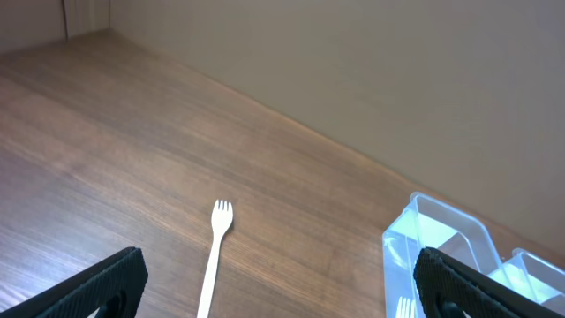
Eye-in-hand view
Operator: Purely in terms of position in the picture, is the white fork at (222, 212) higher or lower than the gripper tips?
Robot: Higher.
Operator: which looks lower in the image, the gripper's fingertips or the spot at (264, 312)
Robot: The spot at (264, 312).
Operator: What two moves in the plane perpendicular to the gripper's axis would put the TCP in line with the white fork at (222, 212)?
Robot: Left by 8.2 cm, then down by 16.8 cm.
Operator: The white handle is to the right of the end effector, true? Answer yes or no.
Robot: No.
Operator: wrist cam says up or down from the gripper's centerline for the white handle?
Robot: Down.
